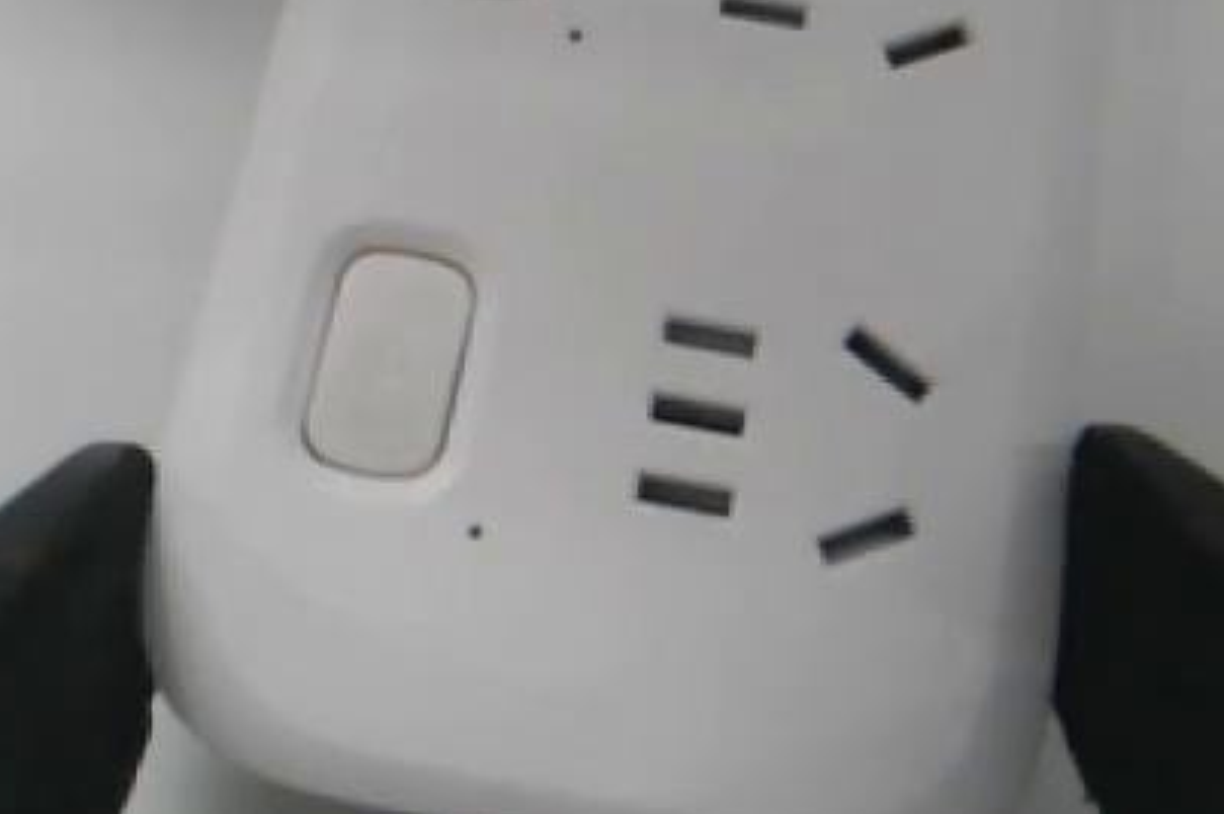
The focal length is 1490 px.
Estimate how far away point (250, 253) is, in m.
0.117
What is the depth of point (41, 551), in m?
0.099
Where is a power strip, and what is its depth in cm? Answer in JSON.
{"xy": [608, 502], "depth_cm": 11.1}
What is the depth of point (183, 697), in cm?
10.9
